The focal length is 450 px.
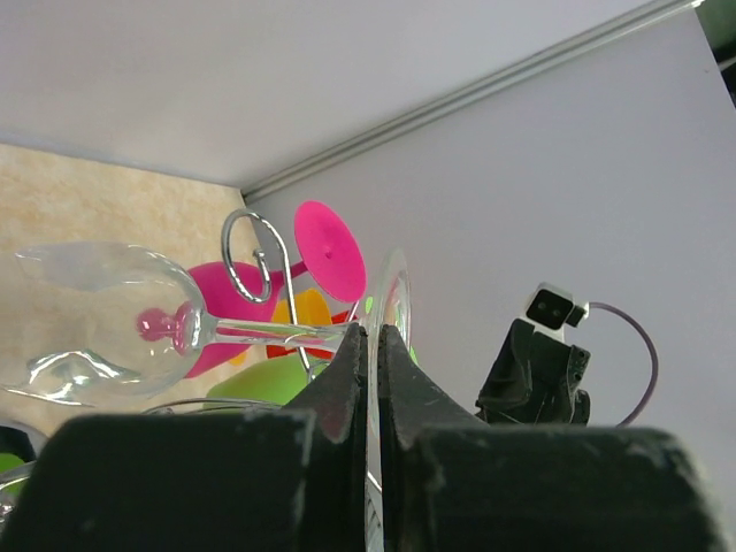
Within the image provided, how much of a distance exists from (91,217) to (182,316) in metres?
0.47

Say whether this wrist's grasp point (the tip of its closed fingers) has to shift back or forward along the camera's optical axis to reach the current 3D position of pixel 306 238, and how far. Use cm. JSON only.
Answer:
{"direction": "forward", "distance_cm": 13.4}

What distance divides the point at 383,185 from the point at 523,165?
0.28 m

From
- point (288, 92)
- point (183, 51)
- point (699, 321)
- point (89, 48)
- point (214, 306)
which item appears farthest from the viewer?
point (699, 321)

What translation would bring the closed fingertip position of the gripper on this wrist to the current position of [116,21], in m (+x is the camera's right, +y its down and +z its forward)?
(-0.231, -0.248, 0.249)

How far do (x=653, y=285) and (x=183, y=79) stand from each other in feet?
2.76

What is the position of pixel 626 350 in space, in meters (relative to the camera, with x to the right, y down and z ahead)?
(0.482, 0.140, 0.851)

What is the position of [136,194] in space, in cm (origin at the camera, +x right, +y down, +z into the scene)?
(-34.5, -11.9, 64.8)

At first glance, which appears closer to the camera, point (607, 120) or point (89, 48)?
point (89, 48)

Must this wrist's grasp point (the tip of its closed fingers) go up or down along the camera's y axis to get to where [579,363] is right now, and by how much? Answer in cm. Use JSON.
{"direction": "down", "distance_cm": 7.1}

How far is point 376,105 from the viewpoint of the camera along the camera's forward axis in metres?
0.82

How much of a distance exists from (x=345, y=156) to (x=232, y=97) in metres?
0.37

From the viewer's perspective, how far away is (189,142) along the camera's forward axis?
0.68m

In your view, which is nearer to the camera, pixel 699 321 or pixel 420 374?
pixel 420 374

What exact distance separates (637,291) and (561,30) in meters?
0.49

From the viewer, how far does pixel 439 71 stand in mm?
774

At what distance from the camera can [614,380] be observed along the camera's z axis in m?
0.86

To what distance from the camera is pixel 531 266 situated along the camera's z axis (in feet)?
2.90

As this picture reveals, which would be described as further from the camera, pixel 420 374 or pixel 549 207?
pixel 549 207

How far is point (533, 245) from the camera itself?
0.88 m

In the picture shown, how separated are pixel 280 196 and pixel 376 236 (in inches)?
9.39

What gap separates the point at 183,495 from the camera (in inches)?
1.21

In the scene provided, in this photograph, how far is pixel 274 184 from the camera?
3.242 ft

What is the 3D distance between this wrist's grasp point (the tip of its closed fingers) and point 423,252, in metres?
0.80

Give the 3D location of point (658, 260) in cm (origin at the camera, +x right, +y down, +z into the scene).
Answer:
(52.8, -3.0, 82.5)

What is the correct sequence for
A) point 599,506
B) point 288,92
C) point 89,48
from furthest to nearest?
point 288,92 → point 89,48 → point 599,506

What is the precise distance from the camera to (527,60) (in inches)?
33.35
